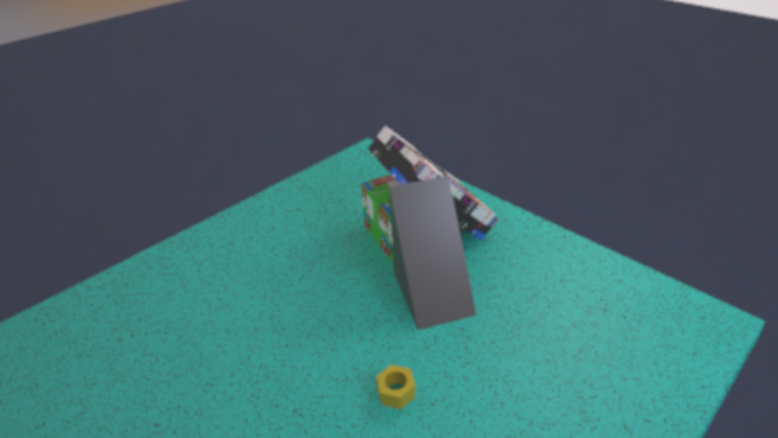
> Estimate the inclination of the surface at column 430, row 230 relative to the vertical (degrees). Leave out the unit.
37
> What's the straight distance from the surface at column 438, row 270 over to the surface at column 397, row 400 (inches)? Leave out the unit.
6.8
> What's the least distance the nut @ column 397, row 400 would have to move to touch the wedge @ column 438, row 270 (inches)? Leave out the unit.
2.9
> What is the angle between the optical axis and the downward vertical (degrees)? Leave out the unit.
53
